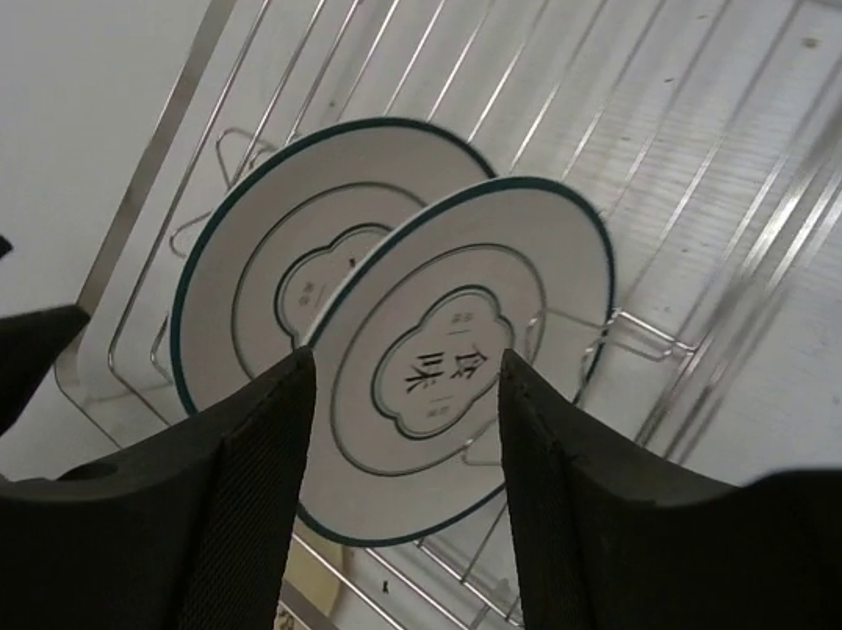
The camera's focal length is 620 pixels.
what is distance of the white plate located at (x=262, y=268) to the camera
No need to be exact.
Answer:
Roughly 26 centimeters.
